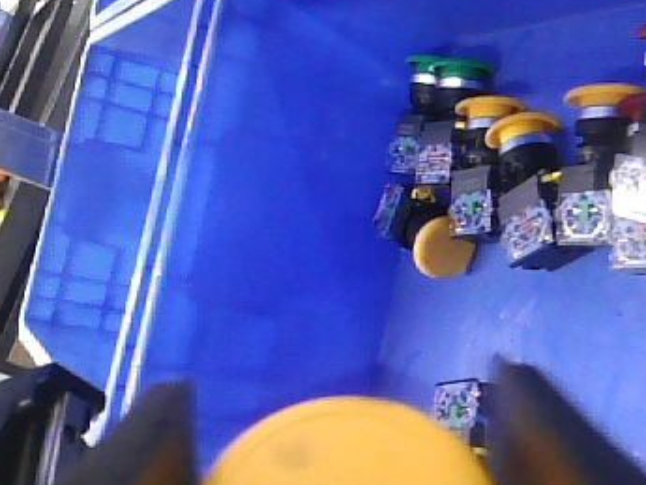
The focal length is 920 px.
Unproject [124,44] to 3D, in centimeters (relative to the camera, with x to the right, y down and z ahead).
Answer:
(-19.0, -19.0, 87.6)

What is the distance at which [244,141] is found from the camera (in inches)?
22.11

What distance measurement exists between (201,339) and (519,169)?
0.721 feet

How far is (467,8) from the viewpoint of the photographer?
1.633ft

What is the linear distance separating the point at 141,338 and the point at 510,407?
0.47 metres

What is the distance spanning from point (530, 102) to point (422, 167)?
74 millimetres

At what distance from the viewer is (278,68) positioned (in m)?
0.57

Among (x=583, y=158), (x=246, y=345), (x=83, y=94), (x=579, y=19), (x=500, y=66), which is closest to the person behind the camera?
(x=583, y=158)

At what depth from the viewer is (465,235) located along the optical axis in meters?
0.50

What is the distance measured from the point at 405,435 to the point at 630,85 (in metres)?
0.34

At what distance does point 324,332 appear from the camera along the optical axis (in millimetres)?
596

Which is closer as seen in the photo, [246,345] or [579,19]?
[579,19]

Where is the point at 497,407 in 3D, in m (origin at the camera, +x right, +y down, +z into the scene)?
(0.019, 0.018, 0.104)

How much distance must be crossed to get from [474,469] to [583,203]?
34.2cm

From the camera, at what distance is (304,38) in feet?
1.87

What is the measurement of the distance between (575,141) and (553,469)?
39.9 centimetres

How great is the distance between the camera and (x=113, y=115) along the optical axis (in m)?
0.96

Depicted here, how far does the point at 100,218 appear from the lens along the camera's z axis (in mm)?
972

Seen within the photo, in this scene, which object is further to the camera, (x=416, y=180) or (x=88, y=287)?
(x=88, y=287)

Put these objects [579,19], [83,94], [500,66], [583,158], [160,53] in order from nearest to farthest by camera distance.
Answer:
[583,158], [579,19], [500,66], [160,53], [83,94]

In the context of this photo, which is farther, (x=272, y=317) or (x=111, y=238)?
(x=111, y=238)

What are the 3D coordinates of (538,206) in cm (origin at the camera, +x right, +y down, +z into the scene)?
(10.5, -1.7, 44.8)

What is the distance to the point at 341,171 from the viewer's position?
0.59 meters
